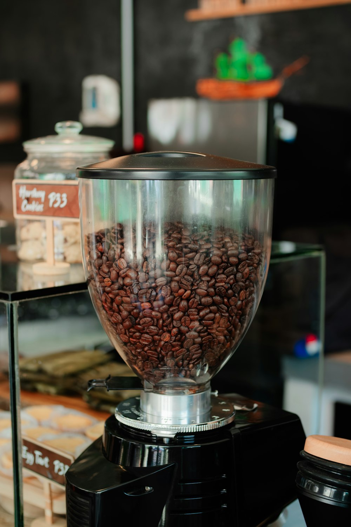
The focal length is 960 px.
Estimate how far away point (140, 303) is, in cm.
111.6
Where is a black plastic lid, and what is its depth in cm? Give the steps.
Location: (176, 167)
Edge pixels: (79, 167), (275, 168)
Span in pixels = sqrt((275 - 79)**2 + (168 - 167)**2) = 196 px
Actual span ~ 22.5 cm
Distance = focal length * actual span / span in pixels = 960 * 22.5 / 196 = 110.2 cm
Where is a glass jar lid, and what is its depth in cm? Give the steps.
Location: (68, 141)
Edge pixels: (23, 143), (112, 141)
Span in pixels = sqrt((112 - 23)**2 + (143 - 141)**2) = 89 px
Actual span ~ 13.3 cm
Distance = focal length * actual span / span in pixels = 960 * 13.3 / 89 = 143.5 cm
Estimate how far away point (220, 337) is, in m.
1.146
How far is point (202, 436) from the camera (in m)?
1.153
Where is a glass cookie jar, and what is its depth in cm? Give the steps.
Location: (58, 169)
Edge pixels: (40, 261), (71, 121)
Span in pixels = sqrt((71 - 40)**2 + (261 - 121)**2) = 143 px
Actual span ~ 21.4 cm
Distance = focal length * actual span / span in pixels = 960 * 21.4 / 143 = 143.7 cm
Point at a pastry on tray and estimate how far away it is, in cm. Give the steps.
Location: (67, 442)
Edge pixels: (38, 439), (88, 445)
Span in pixels = sqrt((88 - 38)**2 + (445 - 439)**2) = 50 px
Actual span ~ 7.0 cm
Distance = focal length * actual span / span in pixels = 960 * 7.0 / 50 = 134.4 cm
